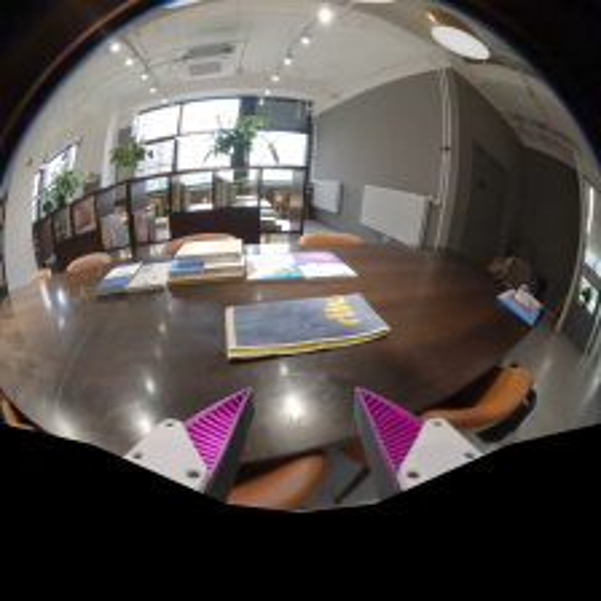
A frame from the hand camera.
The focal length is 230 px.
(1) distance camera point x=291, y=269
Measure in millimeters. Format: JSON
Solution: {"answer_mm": 813}
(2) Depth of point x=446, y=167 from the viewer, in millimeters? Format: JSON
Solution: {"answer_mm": 1924}
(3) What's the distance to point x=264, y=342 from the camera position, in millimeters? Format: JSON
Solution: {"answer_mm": 478}
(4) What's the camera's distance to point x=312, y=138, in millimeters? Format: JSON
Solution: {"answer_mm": 5261}
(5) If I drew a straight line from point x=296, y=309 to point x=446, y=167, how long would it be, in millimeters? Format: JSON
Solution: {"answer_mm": 2599}
